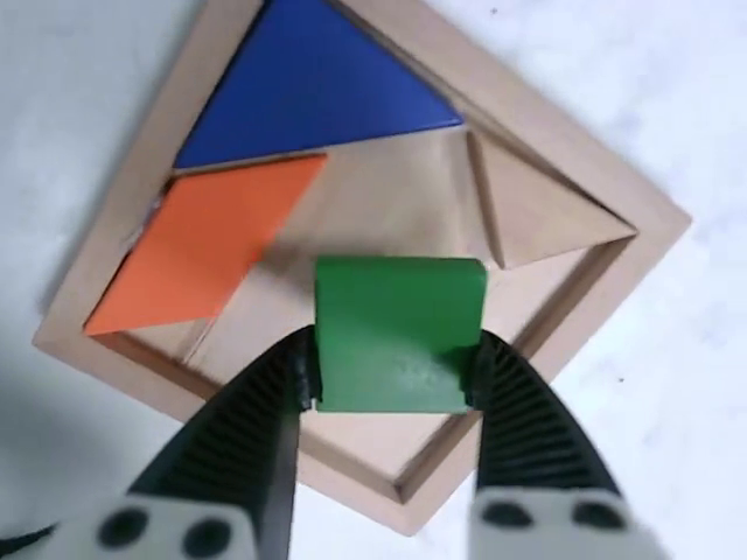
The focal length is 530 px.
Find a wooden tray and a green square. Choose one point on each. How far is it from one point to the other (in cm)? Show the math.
Wooden tray: at (654, 228), depth ≈ 13.5 cm
Green square: at (399, 333), depth ≈ 11.8 cm
Gap in the image plane ≈ 7.0 cm
Depth gap = 13.5 - 11.8 = 1.7 cm
Straight-line distance = sqrt(gap in the image plane^2 + depth gap^2) = sqrt(7.0^2 + 1.7^2) = 7.2 cm
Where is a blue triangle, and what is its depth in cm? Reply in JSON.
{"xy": [309, 82], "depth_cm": 11.8}
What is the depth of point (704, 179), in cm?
14.1
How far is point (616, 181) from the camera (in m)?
0.132
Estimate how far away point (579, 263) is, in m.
0.145
